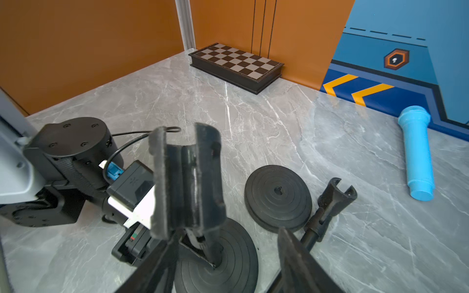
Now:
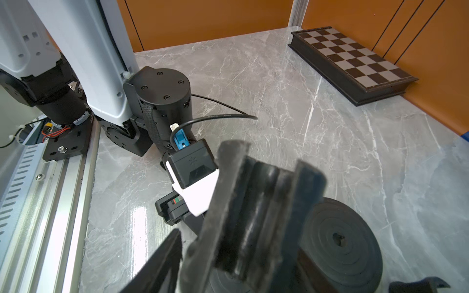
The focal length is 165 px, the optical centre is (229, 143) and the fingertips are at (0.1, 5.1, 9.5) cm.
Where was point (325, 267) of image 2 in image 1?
[277, 215]
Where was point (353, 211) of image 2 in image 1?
[280, 166]
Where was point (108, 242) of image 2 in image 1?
out of view
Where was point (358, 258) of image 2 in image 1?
[294, 195]
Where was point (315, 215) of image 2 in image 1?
[258, 183]
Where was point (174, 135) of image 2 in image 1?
[106, 171]
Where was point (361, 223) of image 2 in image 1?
[287, 171]
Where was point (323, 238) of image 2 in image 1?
[269, 196]
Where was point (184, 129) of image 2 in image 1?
[114, 161]
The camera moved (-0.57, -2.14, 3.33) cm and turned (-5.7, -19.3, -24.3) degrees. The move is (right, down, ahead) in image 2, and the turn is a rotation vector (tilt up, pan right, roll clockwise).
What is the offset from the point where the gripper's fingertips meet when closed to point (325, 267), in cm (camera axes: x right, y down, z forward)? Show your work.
Same point in image 1: (277, 215)
Lens distortion: small, but non-square pixels can throw off triangulation
Estimated depth ≈ 19.5 cm
Right of the camera ≈ 11.4 cm
Down from the camera ≈ 13.8 cm
From the fingertips = (right, down, depth) - fingertips = (11.4, 13.8, 19.5) - (0.1, 5.1, 9.5) = (11.3, 8.7, 10.0) cm
Between the fingers? no
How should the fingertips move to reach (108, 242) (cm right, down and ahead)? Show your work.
Same point in image 1: out of view, so can't triangulate
Estimated depth ≈ 22.8 cm
Right of the camera ≈ -16.8 cm
Down from the camera ≈ 12.8 cm
From the fingertips = (right, down, depth) - fingertips = (-16.8, 12.8, 22.8) - (0.1, 5.1, 9.5) = (-16.9, 7.7, 13.3) cm
Between the fingers? no
